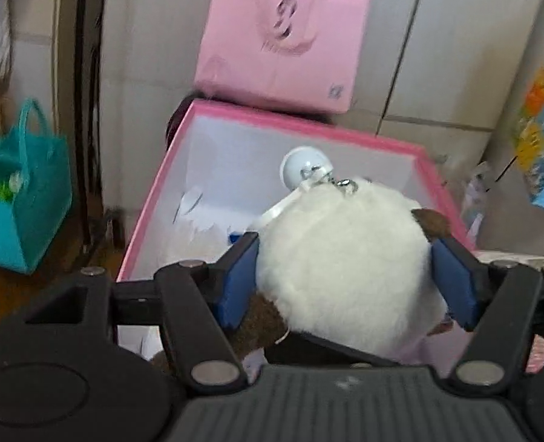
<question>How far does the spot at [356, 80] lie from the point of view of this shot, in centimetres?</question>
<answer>approximately 101.3 cm</answer>
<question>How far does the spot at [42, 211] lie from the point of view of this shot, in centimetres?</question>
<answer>approximately 92.1 cm</answer>
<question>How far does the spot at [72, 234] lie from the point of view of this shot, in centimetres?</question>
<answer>approximately 118.1 cm</answer>
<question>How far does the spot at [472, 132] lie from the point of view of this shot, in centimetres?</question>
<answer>approximately 113.2 cm</answer>
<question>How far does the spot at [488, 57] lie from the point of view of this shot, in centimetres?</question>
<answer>approximately 99.3 cm</answer>
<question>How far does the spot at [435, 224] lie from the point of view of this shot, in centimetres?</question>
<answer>approximately 15.3 cm</answer>
